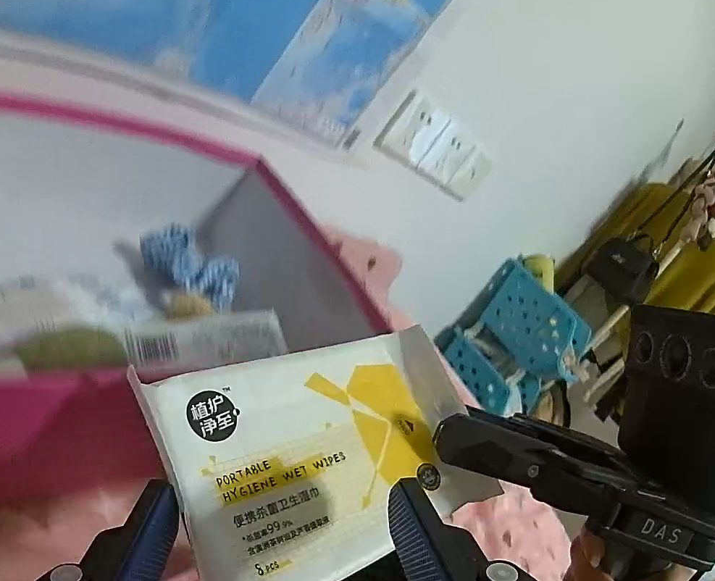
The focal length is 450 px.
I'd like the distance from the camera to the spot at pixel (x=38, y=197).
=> About 28.1 centimetres
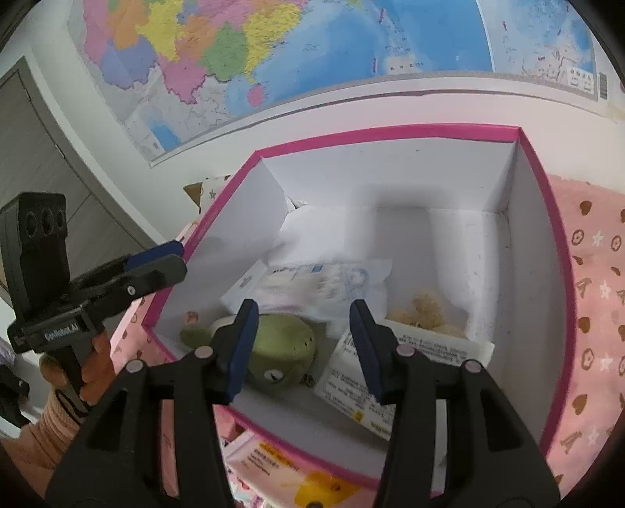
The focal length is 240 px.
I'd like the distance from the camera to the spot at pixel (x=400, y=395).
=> About 6.1 centimetres
